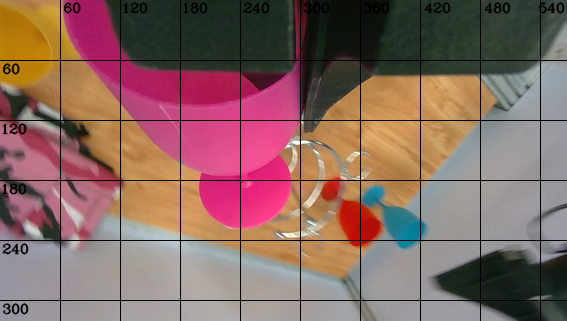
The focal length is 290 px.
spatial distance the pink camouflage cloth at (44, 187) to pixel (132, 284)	230 millimetres
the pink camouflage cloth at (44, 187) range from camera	466 millimetres
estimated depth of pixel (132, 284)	542 millimetres
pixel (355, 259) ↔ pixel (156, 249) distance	603 millimetres
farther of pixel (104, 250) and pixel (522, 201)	pixel (522, 201)
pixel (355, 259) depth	932 millimetres
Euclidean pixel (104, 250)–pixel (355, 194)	600 millimetres
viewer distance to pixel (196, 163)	118 millimetres
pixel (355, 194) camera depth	791 millimetres
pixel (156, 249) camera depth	645 millimetres
